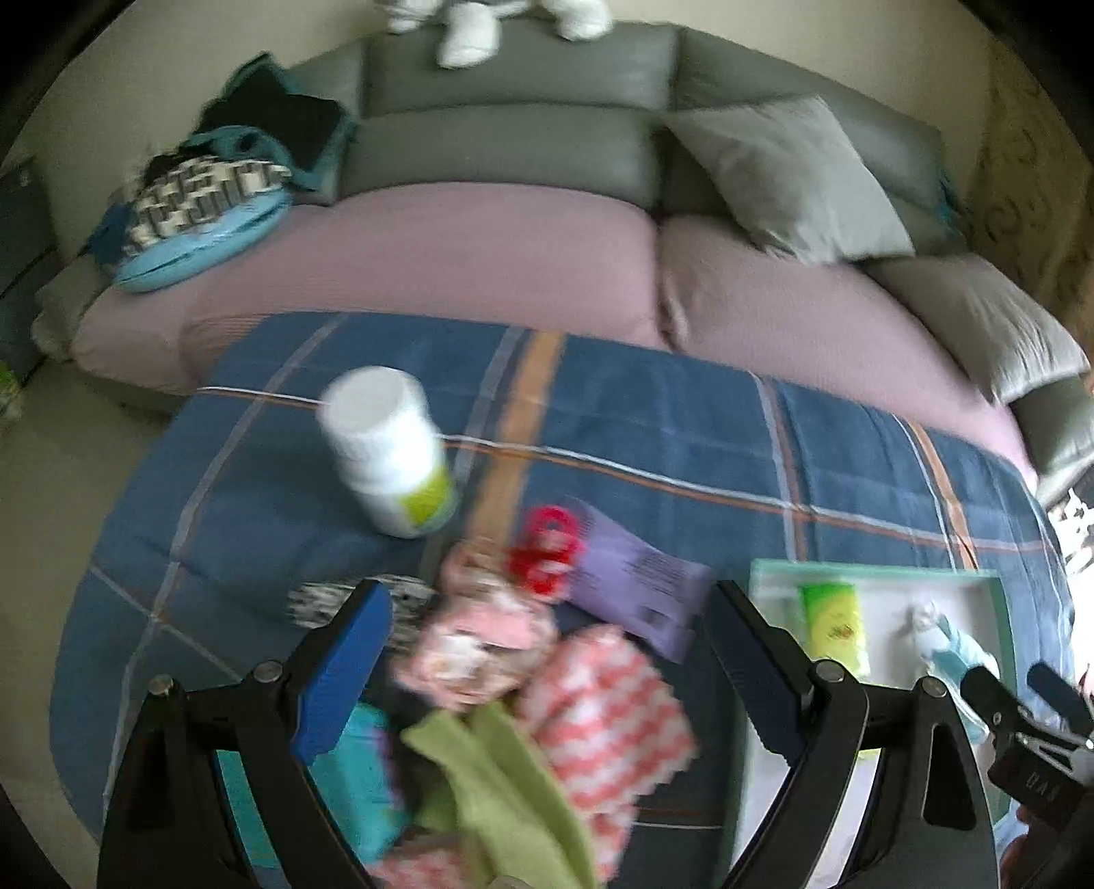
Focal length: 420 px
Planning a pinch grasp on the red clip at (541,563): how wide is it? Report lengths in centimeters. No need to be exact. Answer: Something like 3 centimeters.
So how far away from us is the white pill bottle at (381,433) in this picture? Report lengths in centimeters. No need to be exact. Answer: 18 centimeters, roughly.
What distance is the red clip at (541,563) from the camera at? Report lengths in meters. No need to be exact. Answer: I'd say 0.20 meters.
